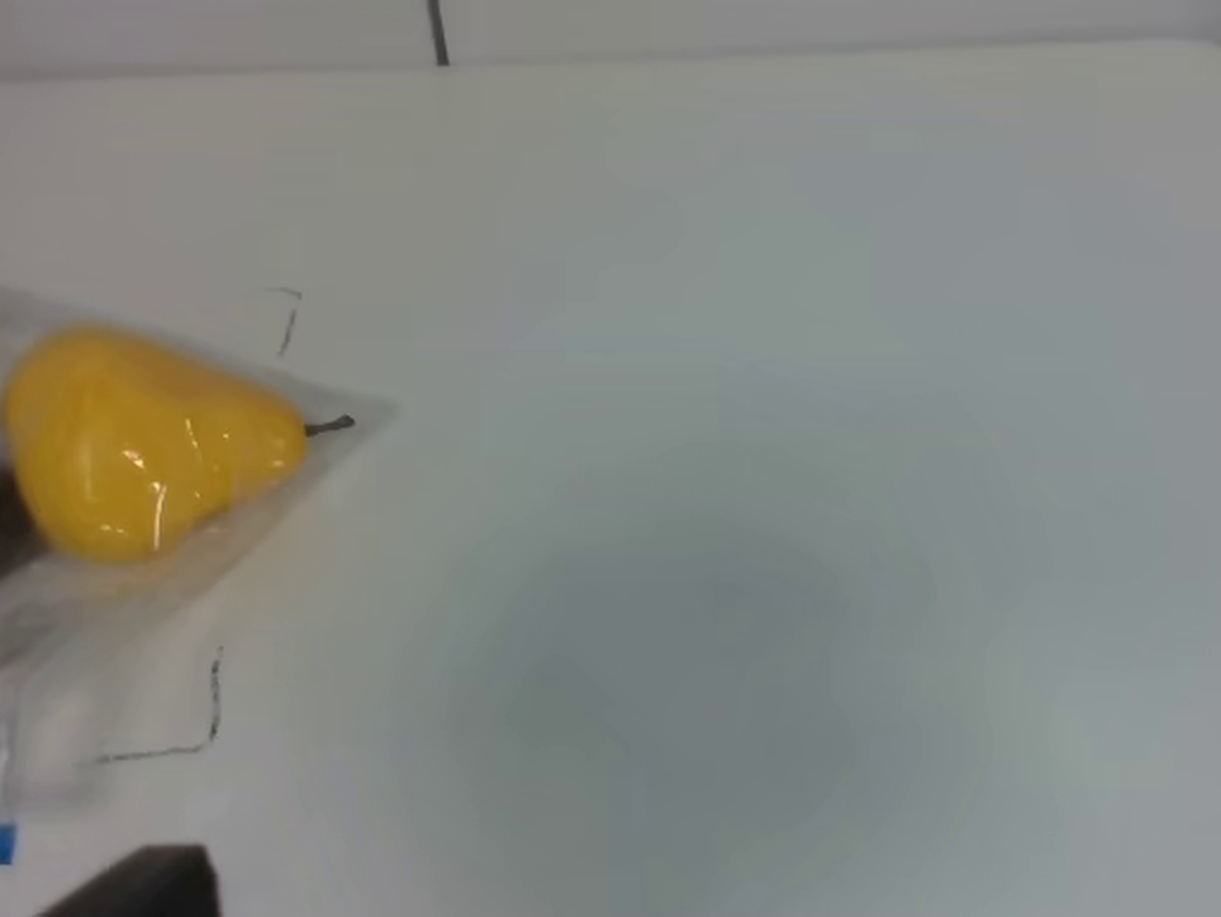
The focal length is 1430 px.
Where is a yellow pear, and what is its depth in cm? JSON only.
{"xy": [143, 443], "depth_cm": 46.9}
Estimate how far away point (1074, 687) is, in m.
0.439
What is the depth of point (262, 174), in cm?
65.4
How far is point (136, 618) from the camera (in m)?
0.480
